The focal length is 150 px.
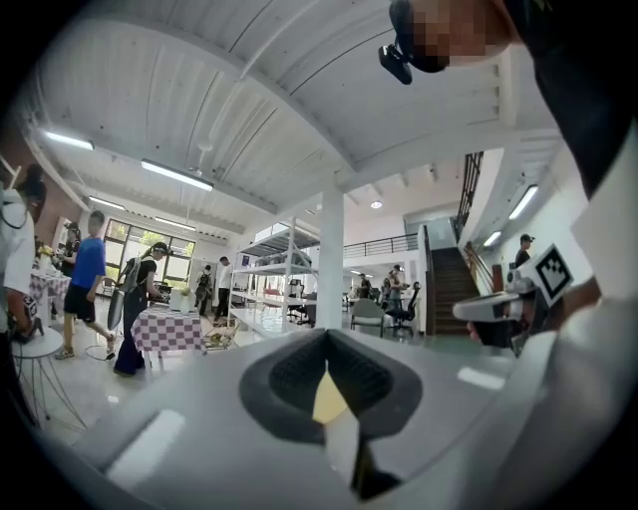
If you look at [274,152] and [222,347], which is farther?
[274,152]

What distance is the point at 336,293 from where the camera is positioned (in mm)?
1768

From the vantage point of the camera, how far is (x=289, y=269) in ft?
5.177

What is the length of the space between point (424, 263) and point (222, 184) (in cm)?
420.1

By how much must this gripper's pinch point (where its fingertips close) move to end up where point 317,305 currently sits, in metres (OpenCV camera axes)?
(-0.065, 0.566, 1.652)

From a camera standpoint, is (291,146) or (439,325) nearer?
(291,146)

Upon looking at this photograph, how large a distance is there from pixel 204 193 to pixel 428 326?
527.1 cm

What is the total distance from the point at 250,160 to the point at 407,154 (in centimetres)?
211.7

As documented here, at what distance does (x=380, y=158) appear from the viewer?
1674 millimetres

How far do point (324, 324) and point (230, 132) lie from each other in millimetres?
2599

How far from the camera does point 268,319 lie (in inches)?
93.69

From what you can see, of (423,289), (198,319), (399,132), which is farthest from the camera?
(423,289)

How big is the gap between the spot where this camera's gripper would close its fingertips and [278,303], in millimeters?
1597

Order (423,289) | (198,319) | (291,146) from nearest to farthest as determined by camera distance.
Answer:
(198,319) → (291,146) → (423,289)

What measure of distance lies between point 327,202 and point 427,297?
8.510ft

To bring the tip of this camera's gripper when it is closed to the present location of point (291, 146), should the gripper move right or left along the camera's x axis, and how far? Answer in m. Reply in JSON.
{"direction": "left", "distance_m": 0.406}

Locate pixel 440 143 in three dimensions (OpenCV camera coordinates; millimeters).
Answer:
(1341, -1262, 1209)

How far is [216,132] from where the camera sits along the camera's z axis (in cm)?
133.7

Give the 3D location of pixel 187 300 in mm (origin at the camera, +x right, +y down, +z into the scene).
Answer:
(-1513, 520, 1319)

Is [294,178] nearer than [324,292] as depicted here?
No

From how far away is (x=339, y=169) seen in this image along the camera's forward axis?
81.82 inches

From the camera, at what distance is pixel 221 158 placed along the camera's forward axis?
1.767 m

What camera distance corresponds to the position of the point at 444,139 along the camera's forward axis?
46.26 inches

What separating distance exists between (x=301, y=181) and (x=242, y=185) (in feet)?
3.631

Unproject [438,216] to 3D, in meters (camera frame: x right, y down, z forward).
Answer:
(6.137, -2.005, 6.682)

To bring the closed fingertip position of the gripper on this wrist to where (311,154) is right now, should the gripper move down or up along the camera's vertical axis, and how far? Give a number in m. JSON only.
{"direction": "up", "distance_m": 1.410}

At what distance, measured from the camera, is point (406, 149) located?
4.809 feet
